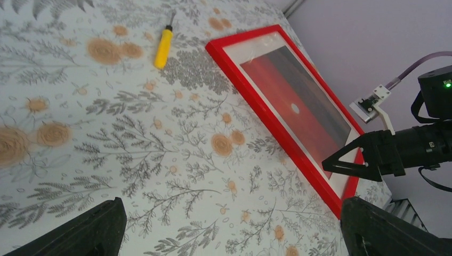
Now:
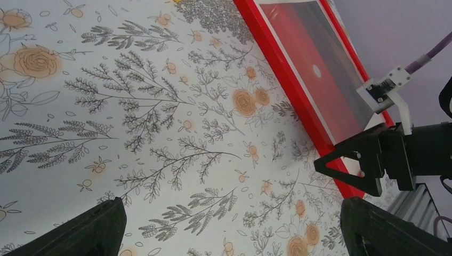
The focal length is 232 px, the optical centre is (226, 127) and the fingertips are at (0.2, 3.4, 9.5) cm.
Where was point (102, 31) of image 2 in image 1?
[101, 103]
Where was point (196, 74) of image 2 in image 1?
[179, 126]
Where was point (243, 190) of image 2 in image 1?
[224, 221]
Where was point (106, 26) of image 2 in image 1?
[104, 98]
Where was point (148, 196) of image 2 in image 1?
[142, 232]
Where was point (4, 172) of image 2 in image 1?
[31, 222]
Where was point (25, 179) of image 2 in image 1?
[46, 226]
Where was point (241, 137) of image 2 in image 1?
[220, 174]
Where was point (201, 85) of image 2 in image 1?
[183, 135]
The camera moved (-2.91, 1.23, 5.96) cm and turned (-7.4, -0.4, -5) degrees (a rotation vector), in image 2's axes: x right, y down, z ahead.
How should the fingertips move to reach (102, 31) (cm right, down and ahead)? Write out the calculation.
Same point in image 1: (101, 103)
Lens distortion: small
With the camera's turn undone = (101, 103) rotated by (7.4, 0.4, 5) degrees = (104, 61)
Shift in y = 61 − 31 = 30 px
Pixels from centre = 61 − 127 = -66 px
Depth = (focal length × move down − pixels from centre × move ahead) ÷ shift = (232 × 1.23 − (-66) × 5.96) ÷ 30 = (285.36 − (-393.36)) ÷ 30 = 678.72 ÷ 30 = 22.6 cm
Right of the camera ≈ -12.3 cm
Down from the camera ≈ -9.4 cm
Offset = (right, down, depth) − fingertips = (-12.3, -9.4, 22.6) − (0.2, 3.4, 9.5) = (-12.5, -12.8, 13.1) cm
Would closing now pinch that exact spot? no
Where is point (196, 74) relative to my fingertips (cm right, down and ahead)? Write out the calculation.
Same point in image 1: (179, 126)
Lens distortion: small
With the camera's turn undone = (179, 126) rotated by (7.4, 0.4, 5) degrees = (182, 92)
Shift in y = 92 − 74 = 18 px
Pixels from centre = 92 − 127 = -35 px
Depth = (focal length × move down − pixels from centre × move ahead) ÷ shift = (232 × 1.23 − (-35) × 5.96) ÷ 18 = (285.36 − (-208.6)) ÷ 18 = 493.96 ÷ 18 = 27.4 cm
Right of the camera = (x − centre x) × depth ÷ focal length = (196 − 226) × 27.4 ÷ 232 = -3.5 cm
Down from the camera = (y − centre y) × depth ÷ focal length = (74 − 127) × 27.4 ÷ 232 = -6.3 cm
Offset = (right, down, depth) − fingertips = (-3.5, -6.3, 27.4) − (0.2, 3.4, 9.5) = (-3.7, -9.7, 17.9) cm
Would closing now pinch that exact spot? no
